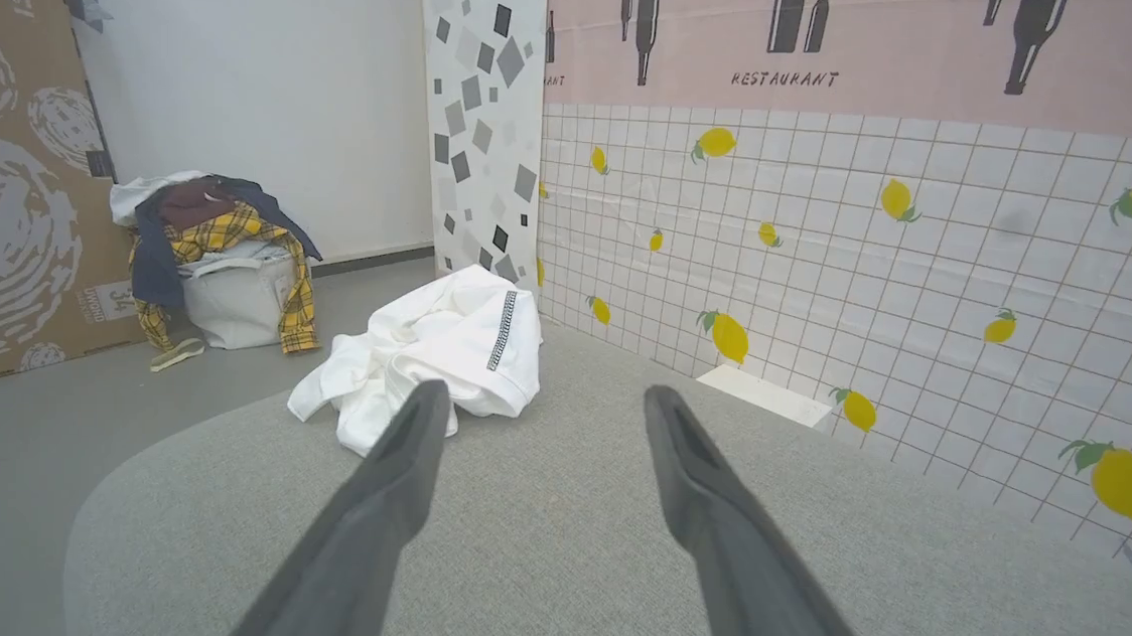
Operator: Any idea how wide the white bag at (235,286) is? Answer in a sentence.
Robot: I'd say 26cm.
Operator: Depth reading at the garment at (454,334)? Tell me briefly.
Robot: Looks like 41cm.
